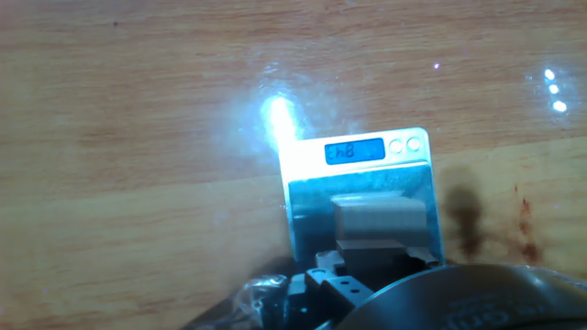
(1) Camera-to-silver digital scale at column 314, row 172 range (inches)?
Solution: around 11.5 inches
